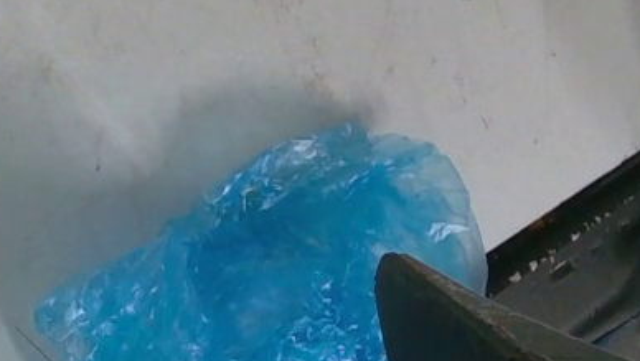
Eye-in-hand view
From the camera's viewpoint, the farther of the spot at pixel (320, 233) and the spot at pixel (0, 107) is the spot at pixel (320, 233).
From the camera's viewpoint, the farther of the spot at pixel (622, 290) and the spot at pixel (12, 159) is the spot at pixel (622, 290).
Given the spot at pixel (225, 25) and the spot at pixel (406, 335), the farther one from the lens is the spot at pixel (225, 25).
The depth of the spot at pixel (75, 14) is two hundred thirty millimetres.
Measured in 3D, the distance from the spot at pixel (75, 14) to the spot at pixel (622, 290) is three hundred twenty millimetres.
